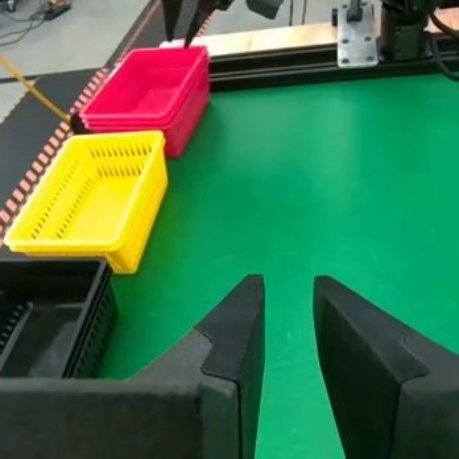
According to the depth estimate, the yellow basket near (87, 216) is 18 in from the camera.
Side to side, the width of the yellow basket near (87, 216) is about 5 in.
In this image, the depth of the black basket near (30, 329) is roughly 15 in.
